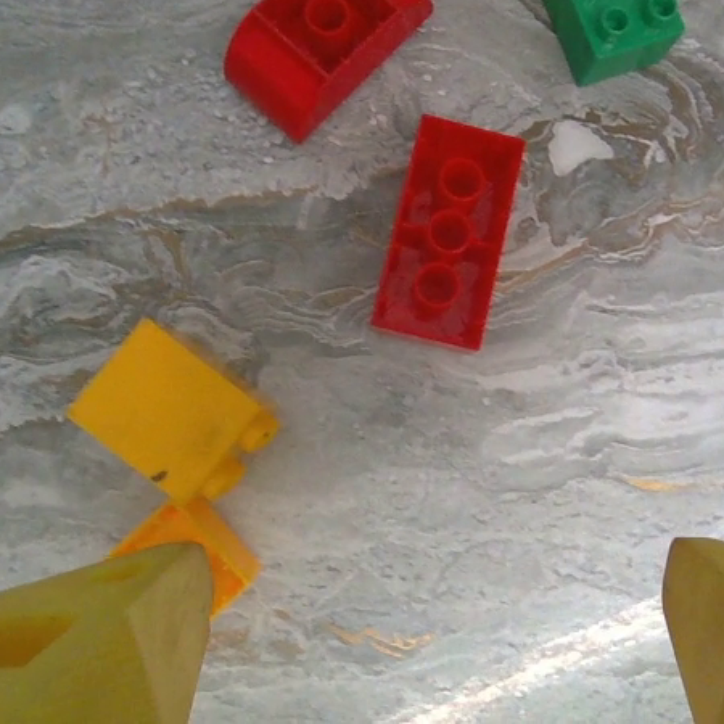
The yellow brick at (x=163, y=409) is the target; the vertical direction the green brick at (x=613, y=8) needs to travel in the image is down.
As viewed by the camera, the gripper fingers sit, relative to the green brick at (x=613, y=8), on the left.
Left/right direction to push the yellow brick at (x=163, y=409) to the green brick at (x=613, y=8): right.
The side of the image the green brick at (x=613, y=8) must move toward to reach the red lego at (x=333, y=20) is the left.
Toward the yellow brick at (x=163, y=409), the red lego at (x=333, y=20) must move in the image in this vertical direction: down.
